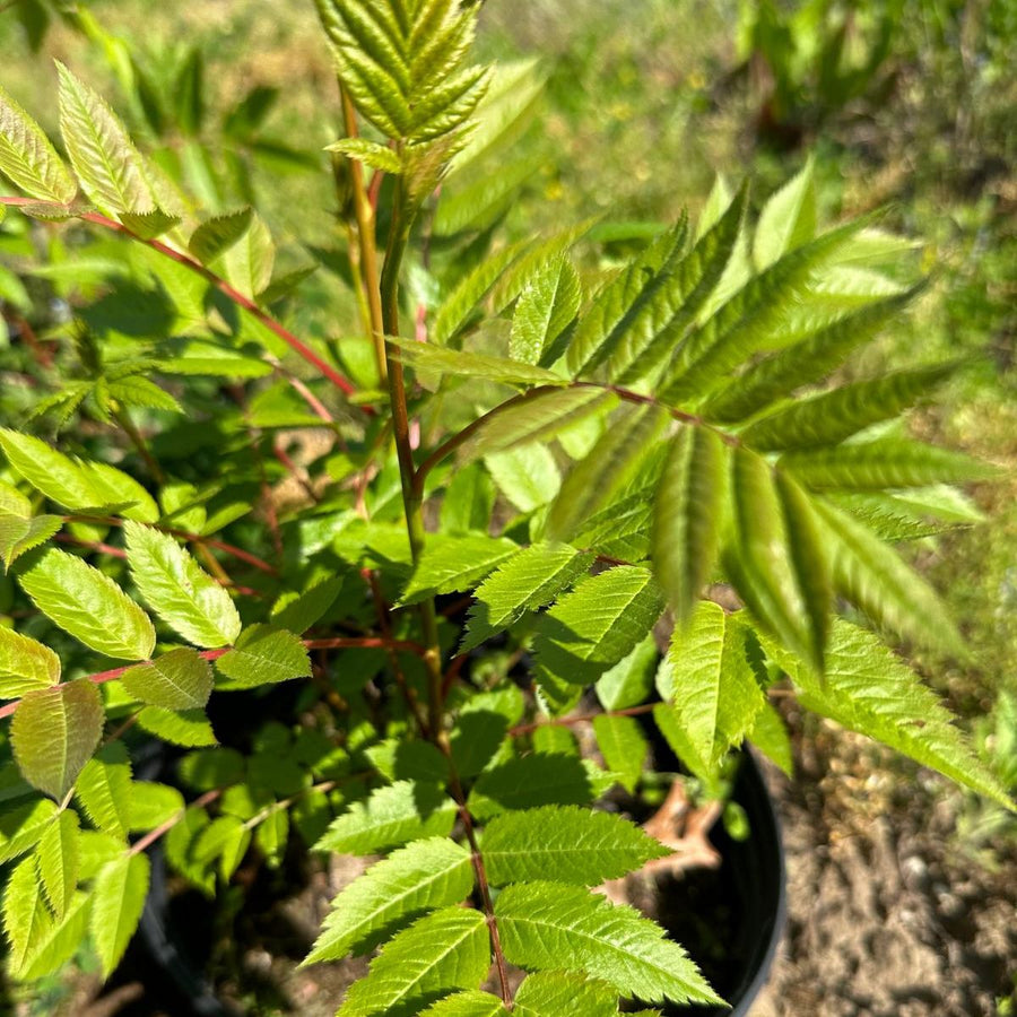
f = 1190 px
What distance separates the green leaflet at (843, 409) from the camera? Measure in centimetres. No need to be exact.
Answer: 28 cm
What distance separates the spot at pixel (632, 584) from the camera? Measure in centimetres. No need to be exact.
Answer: 37 cm
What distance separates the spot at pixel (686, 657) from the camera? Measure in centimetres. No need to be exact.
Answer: 36 cm
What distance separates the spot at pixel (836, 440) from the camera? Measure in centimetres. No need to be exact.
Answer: 28 cm
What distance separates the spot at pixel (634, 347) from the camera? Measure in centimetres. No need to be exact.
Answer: 33 cm
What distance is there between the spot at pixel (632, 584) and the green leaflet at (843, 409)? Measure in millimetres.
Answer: 112 mm
